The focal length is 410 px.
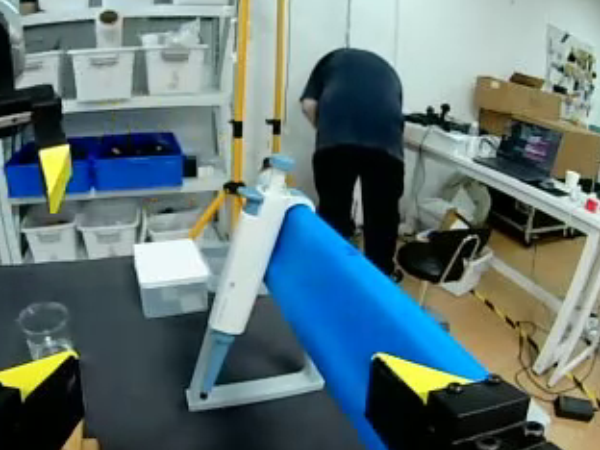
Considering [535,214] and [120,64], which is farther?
[535,214]

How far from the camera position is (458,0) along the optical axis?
2680mm

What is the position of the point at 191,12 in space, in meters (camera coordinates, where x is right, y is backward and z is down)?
(-0.446, -1.567, -0.939)

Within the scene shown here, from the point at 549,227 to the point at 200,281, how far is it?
3.13m

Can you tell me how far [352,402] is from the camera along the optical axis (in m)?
0.19

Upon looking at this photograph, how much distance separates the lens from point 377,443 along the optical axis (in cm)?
16.5

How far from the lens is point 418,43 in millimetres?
2679

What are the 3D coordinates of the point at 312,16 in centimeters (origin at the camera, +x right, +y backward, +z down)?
(12.0, -229.7, -128.9)

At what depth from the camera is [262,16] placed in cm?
214.5

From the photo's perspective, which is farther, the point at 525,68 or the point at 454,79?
the point at 525,68

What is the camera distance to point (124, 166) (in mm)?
1662

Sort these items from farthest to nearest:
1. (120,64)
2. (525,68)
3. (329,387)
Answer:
(525,68)
(120,64)
(329,387)

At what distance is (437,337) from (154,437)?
347 millimetres

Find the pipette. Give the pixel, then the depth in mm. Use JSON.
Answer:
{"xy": [233, 272], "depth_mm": 298}

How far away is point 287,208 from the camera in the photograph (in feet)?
0.96

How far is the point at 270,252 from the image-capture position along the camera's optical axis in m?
0.30

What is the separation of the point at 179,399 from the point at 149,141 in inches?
77.27

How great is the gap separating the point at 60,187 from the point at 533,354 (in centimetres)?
209.2
